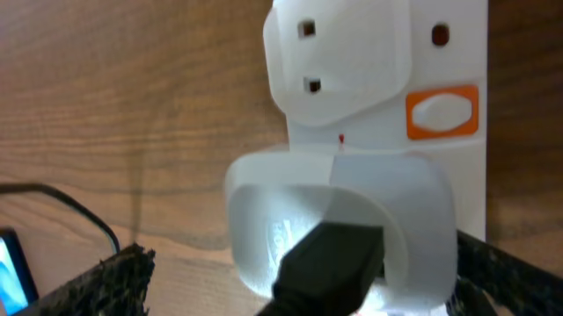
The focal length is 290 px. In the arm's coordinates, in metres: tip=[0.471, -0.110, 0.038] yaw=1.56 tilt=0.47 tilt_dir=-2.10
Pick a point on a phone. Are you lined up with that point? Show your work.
Phone: pixel (18, 290)
Spot straight below the gripper: (278, 261)
Gap right in the image ~ -0.325 m
Gap up in the image ~ -0.147 m
Image right, in the arm's axes = (cos(yaw), sin(yaw)) = (cos(1.56), sin(1.56)) = (0.011, 1.000)
Image up, in the arm's axes = (-sin(yaw), cos(yaw)) = (-1.000, 0.011)
Move = gap right * image right + gap up * image up = -0.325 * (0.011, 1.000) + (-0.147) * (-1.000, 0.011) = (0.143, -0.327) m
Target = tip + move = (0.471, -0.110) + (0.143, -0.327) = (0.614, -0.437) m
Distance to move = sqrt(0.143**2 + (-0.327)**2) = 0.357 m
Lined up (within 0.02 m)? 0.357 >= 0.02, so no
